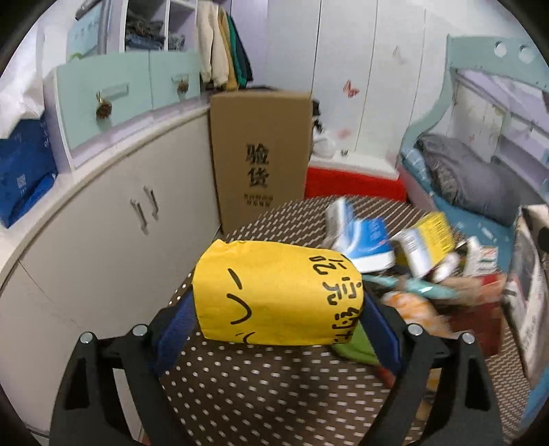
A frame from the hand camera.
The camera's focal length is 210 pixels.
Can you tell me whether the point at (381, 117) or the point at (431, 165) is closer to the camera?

the point at (431, 165)

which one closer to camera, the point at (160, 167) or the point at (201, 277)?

the point at (201, 277)

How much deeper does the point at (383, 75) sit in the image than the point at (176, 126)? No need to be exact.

approximately 18 inches

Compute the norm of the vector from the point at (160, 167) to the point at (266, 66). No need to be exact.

approximately 45 inches

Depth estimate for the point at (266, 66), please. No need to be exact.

approximately 45 inches

